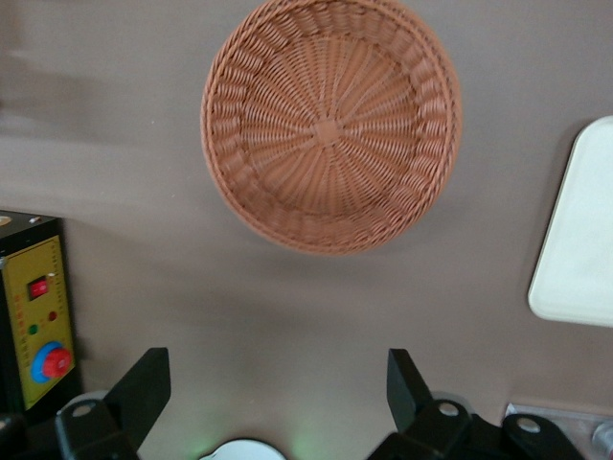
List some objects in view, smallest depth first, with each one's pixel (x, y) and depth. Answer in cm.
1. brown wicker basket: [329, 126], 45.8 cm
2. white plastic tray: [573, 280], 49.9 cm
3. black yellow control box: [39, 370], 52.3 cm

